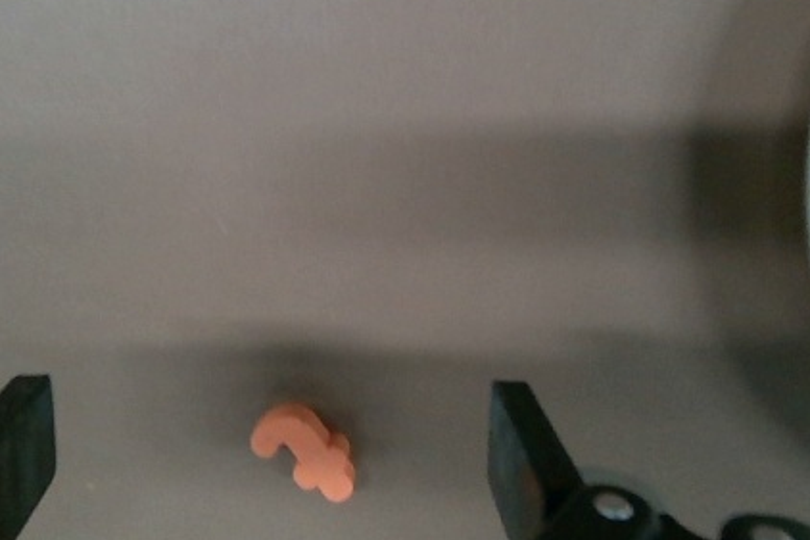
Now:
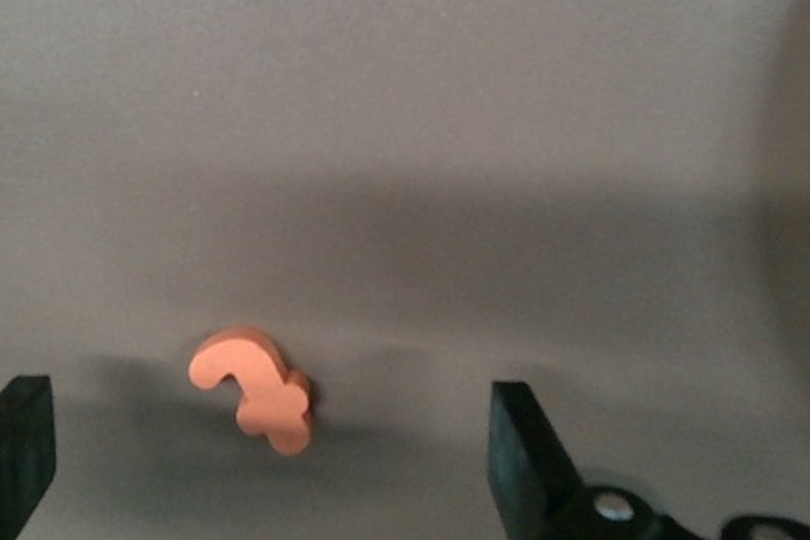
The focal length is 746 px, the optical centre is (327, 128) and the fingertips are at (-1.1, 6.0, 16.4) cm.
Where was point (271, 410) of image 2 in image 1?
[320, 469]
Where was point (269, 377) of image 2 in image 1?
[316, 444]
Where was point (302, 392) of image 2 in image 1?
[343, 453]
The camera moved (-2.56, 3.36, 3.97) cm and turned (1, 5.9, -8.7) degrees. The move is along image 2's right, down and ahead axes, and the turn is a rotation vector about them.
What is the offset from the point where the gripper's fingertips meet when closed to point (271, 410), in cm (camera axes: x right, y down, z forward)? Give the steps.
Same point in image 1: (320, 469)
Lens distortion: small
Corrected for the turn = (320, 469) rotated by (-1, -5.9, 8.7) degrees = (189, 477)
Shift in x = 189 - 271 = -82 px
Pixels from centre = 189 - 327 = -138 px
Depth = (focal length * move right - pixels from centre * move ahead) / shift = (746 * (-2.56) - (-138) * 3.97) / (-82) = (-1909.76 - (-547.86)) / (-82) = -1361.9 / (-82) = 16.6 cm
Right of the camera = (x - centre x) * depth / focal length = (271 - 327) * 16.6 / 746 = -1.2 cm
Down from the camera = (y - centre y) * depth / focal length = (410 - 128) * 16.6 / 746 = 6.3 cm
Offset = (right, down, depth) - fingertips = (-1.2, 6.3, 16.6) - (-1.1, 6.0, 16.4) = (-0.1, 0.3, 0.2) cm
Would the fingertips close on that exact spot? yes
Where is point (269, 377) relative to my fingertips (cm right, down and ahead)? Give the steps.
Same point in image 1: (316, 444)
Lens distortion: small
Corrected for the turn = (316, 444) rotated by (-1, -5.9, 8.7) degrees = (189, 451)
Shift in x = 189 - 269 = -80 px
Pixels from centre = 189 - 327 = -138 px
Depth = (focal length * move right - pixels from centre * move ahead) / shift = (746 * (-2.56) - (-138) * 3.97) / (-80) = (-1909.76 - (-547.86)) / (-80) = -1361.9 / (-80) = 17.0 cm
Right of the camera = (x - centre x) * depth / focal length = (269 - 327) * 17.0 / 746 = -1.3 cm
Down from the camera = (y - centre y) * depth / focal length = (377 - 128) * 17.0 / 746 = 5.7 cm
Offset = (right, down, depth) - fingertips = (-1.3, 5.7, 17.0) - (-1.1, 6.0, 16.4) = (-0.2, -0.3, 0.6) cm
Would the fingertips close on that exact spot? maybe
